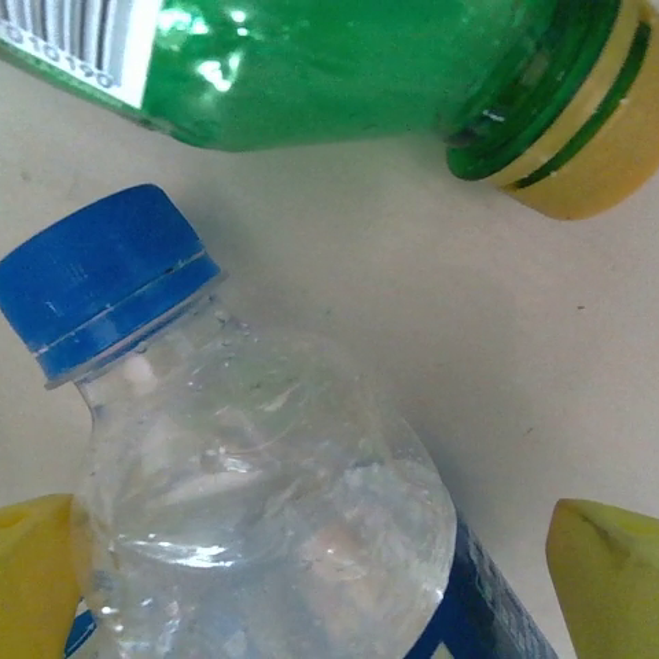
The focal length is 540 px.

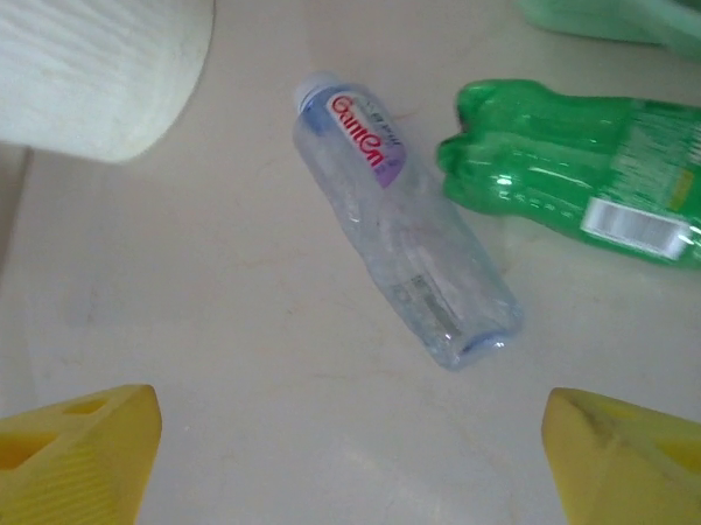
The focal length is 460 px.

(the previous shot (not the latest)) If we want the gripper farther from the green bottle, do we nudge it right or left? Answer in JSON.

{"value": "left"}

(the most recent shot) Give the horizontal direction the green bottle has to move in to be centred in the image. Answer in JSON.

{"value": "left"}

